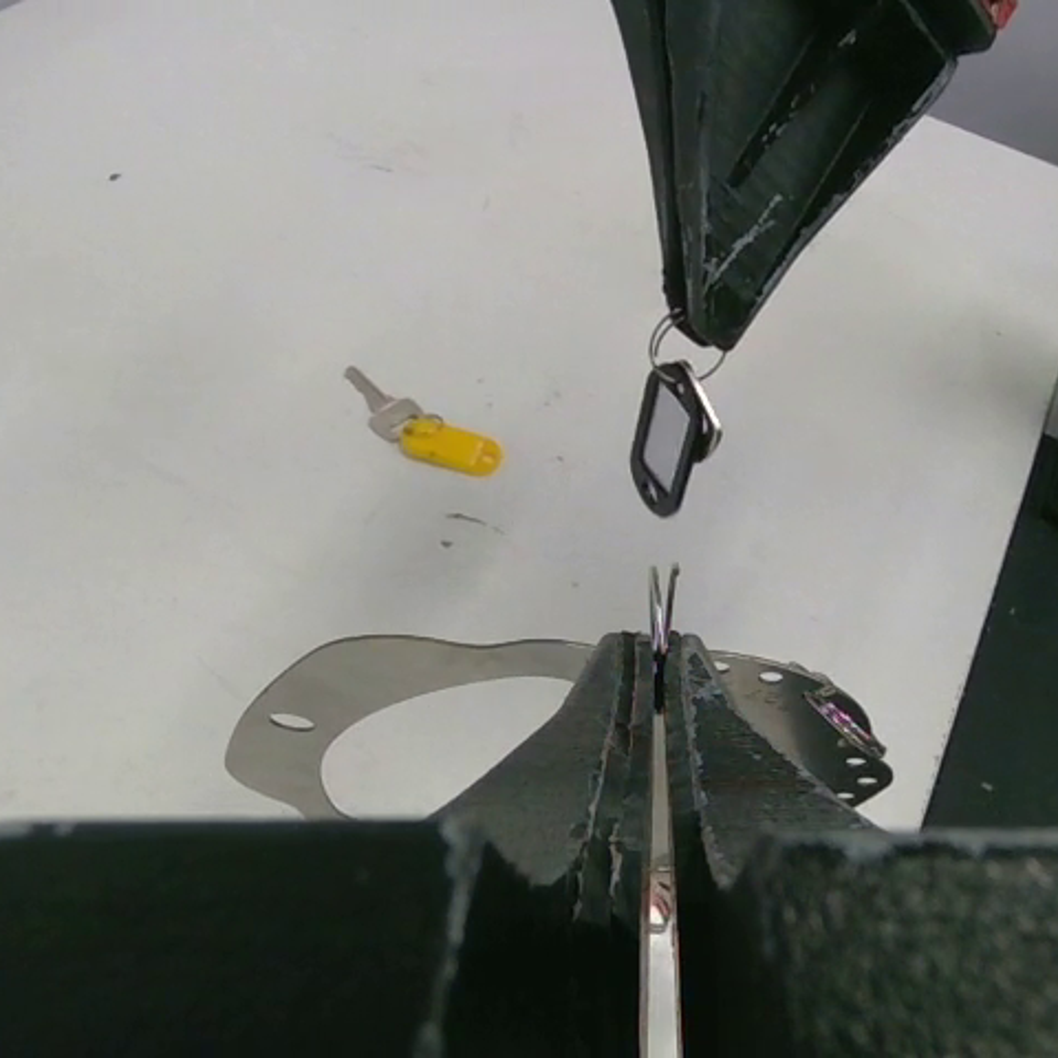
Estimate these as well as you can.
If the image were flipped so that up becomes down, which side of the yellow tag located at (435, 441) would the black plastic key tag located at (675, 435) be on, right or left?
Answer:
Right.
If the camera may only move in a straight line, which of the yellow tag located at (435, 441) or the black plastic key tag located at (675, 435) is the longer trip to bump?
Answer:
The yellow tag.
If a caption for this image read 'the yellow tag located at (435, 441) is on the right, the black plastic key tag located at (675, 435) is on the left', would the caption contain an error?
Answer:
Yes.
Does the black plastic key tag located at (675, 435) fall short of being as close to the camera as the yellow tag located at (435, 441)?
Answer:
No.
